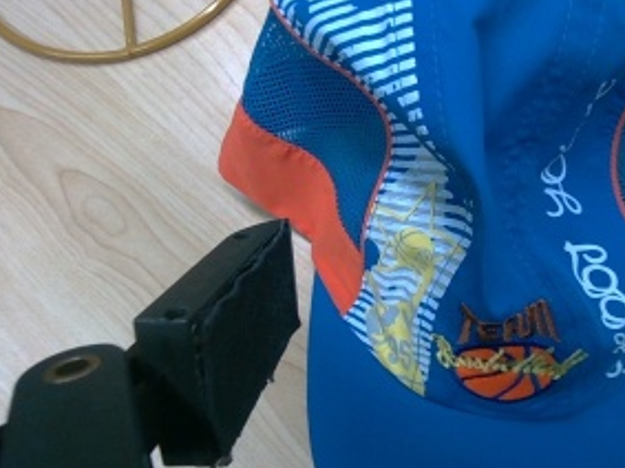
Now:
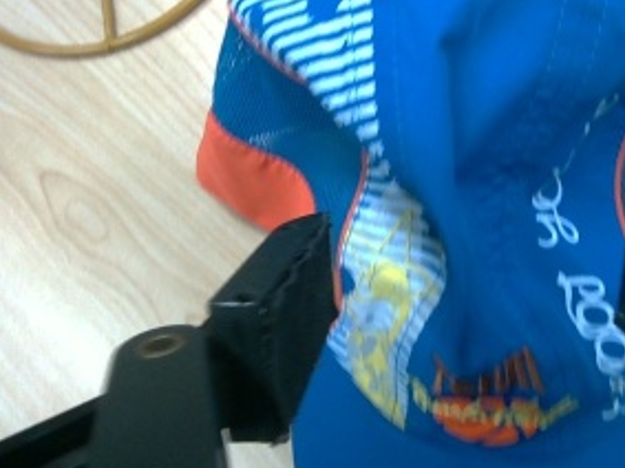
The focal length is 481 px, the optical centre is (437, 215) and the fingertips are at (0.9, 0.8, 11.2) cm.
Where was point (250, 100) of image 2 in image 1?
[280, 90]
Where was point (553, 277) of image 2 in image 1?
[561, 243]
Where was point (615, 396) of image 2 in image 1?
[617, 356]
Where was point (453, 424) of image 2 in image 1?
[475, 377]
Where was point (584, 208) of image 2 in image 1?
[585, 185]
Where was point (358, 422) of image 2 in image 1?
[377, 394]
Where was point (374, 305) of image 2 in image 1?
[397, 274]
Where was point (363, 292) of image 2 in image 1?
[387, 261]
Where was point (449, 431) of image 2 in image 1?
[469, 386]
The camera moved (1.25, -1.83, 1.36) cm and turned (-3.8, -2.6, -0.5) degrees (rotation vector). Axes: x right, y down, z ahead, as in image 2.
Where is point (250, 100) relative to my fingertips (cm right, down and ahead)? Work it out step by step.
In image 1: (280, 90)
Lens distortion: small
With the camera's turn undone = (280, 90) rotated by (3.8, 2.6, 0.5) degrees = (302, 56)
Parallax in x = 302 - 250 = 52 px
Pixels from centre = 302 - 437 = -135 px
Depth = (focal length * move right - pixels from centre * move ahead) / parallax = (481 * 1.25 - (-135) * 1.36) / 52 = (601.25 - (-183.6)) / 52 = 784.85 / 52 = 15.1 cm
Right of the camera = (x - centre x) * depth / focal length = (250 - 437) * 15.1 / 481 = -5.9 cm
Down from the camera = (y - centre y) * depth / focal length = (100 - 215) * 15.1 / 481 = -3.6 cm
From the fingertips = (right, down, depth) - fingertips = (-5.9, -3.6, 15.1) - (0.9, 0.8, 11.2) = (-6.8, -4.4, 3.9) cm
Would closing now pinch that exact spot? no
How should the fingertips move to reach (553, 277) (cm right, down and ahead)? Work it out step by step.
In image 1: (561, 243)
Lens distortion: small
With the camera's turn undone = (561, 243) rotated by (3.8, 2.6, 0.5) degrees = (584, 212)
Parallax in y = 212 - 277 = -65 px
Pixels from centre = 212 - 215 = -3 px
Depth = (focal length * move down - pixels from centre * move ahead) / parallax = (481 * (-1.83) - (-3) * 1.36) / (-65) = (-880.23 - (-4.08)) / (-65) = -876.15 / (-65) = 13.5 cm
Right of the camera = (x - centre x) * depth / focal length = (553 - 437) * 13.5 / 481 = 3.3 cm
Down from the camera = (y - centre y) * depth / focal length = (277 - 215) * 13.5 / 481 = 1.7 cm
From the fingertips = (right, down, depth) - fingertips = (3.3, 1.7, 13.5) - (0.9, 0.8, 11.2) = (2.4, 0.9, 2.3) cm
Would closing now pinch that exact spot? no
